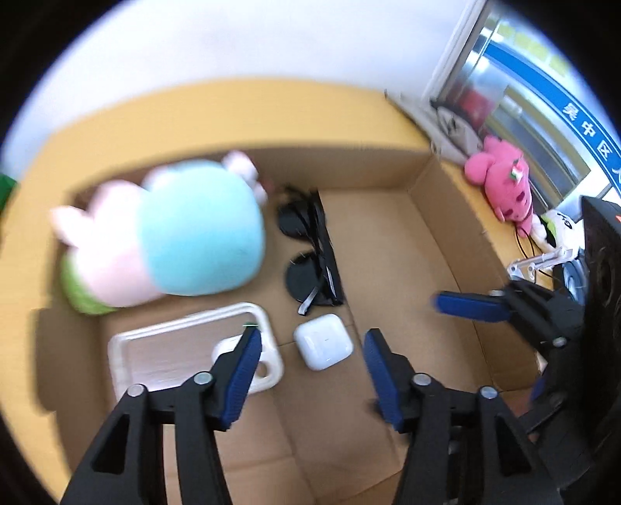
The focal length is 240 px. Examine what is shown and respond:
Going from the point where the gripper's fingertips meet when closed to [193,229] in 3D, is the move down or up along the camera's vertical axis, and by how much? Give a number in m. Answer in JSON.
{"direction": "up", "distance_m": 0.059}

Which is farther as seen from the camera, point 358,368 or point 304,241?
point 304,241

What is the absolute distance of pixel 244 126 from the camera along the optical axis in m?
0.331

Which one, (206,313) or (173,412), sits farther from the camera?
(206,313)

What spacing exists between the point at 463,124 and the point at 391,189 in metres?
0.370

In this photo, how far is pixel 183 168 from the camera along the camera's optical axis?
14.0cm

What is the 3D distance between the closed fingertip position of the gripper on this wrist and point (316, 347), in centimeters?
6.2

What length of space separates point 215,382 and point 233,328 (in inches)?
4.77

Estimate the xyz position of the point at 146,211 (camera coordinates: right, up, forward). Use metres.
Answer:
(-0.104, 0.036, 0.121)

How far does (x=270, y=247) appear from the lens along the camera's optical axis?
0.772ft

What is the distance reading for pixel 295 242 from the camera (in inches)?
9.59

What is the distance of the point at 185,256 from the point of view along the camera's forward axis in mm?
132

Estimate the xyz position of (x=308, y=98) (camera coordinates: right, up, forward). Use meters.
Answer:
(-0.008, 0.376, 0.427)

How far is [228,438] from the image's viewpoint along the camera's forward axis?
5.91 inches

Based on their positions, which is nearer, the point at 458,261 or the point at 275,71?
the point at 458,261

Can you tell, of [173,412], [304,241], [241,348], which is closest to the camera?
[173,412]

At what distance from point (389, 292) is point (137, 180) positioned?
0.882 ft

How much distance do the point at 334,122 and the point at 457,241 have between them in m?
0.309

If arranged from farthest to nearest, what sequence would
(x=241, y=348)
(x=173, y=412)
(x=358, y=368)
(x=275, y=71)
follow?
(x=275, y=71) → (x=358, y=368) → (x=241, y=348) → (x=173, y=412)

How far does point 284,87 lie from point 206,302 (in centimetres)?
51.2

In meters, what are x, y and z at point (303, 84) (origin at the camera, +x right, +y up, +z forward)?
(-0.022, 0.462, 0.467)

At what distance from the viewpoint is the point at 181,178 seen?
0.132 m

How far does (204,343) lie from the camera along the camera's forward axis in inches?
7.05

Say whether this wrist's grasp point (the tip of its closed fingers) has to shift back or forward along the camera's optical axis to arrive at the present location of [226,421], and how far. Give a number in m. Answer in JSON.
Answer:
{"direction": "back", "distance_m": 0.067}

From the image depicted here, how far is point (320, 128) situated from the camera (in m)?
0.370

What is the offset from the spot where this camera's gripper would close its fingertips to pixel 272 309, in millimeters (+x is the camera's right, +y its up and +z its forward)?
(-35, 0, 78)

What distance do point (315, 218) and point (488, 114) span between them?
820 millimetres
